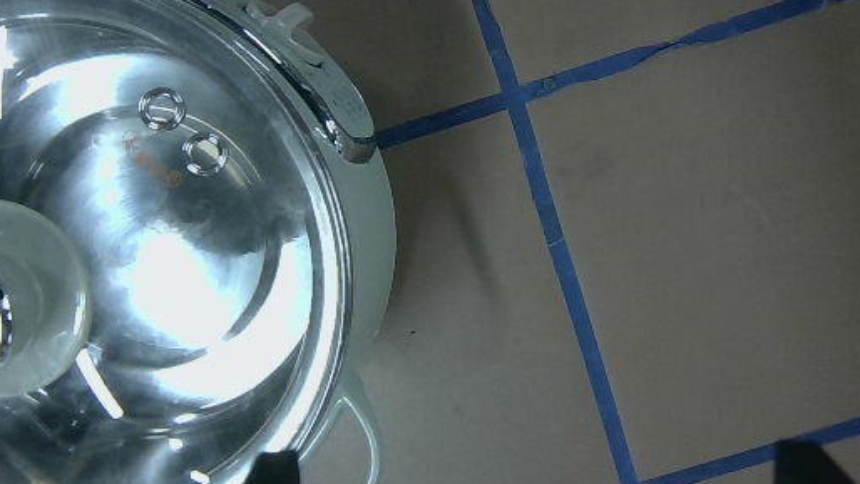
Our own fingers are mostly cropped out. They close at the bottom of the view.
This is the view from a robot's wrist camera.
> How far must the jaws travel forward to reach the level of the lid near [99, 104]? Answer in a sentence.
The approach-axis offset between the TCP and the lid near [99, 104] is 22.1 cm.
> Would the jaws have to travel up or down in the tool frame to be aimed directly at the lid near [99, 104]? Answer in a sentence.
For pointing at the lid near [99, 104], the required vertical shift in the gripper's own frame is up.
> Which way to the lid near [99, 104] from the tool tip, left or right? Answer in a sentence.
Horizontally, the lid near [99, 104] is offset from the gripper to the left.
